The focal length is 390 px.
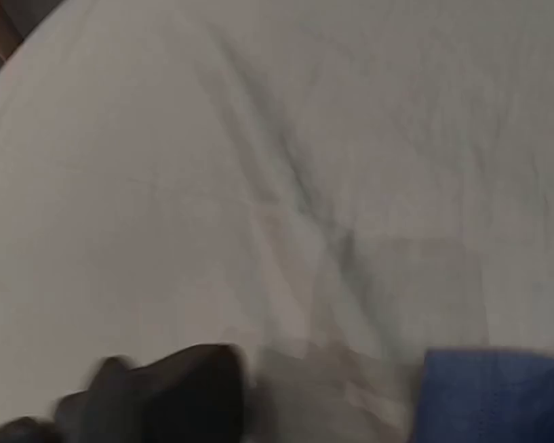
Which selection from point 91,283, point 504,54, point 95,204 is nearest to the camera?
point 504,54

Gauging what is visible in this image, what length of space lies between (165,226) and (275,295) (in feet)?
0.21

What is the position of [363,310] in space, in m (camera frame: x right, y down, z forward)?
(0.024, 0.027, 0.111)

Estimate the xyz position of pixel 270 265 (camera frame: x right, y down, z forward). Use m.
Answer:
(-0.003, 0.015, 0.133)

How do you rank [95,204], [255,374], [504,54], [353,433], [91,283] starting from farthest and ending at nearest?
[95,204]
[91,283]
[504,54]
[255,374]
[353,433]

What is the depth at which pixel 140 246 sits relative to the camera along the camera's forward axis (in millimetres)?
165

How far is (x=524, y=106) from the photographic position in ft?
0.40

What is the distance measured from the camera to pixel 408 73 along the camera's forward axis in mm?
155

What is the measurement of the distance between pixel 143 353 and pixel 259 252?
0.193ft

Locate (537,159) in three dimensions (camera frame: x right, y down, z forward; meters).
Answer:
(0.088, -0.020, 0.109)

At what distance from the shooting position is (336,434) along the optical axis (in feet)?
0.32

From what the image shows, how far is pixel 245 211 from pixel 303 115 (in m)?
0.05

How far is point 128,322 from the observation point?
0.15m

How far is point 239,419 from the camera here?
10.3 centimetres

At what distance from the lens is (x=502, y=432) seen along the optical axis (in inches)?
3.08

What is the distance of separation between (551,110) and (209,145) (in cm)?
14.9

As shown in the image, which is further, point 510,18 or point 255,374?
point 510,18

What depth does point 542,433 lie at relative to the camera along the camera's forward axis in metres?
0.07

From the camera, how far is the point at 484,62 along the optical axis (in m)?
0.14

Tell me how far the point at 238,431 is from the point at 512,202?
4.27 inches

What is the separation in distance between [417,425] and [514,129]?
0.11 metres

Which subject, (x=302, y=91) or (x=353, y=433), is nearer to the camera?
(x=353, y=433)

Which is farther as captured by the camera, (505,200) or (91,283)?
(91,283)
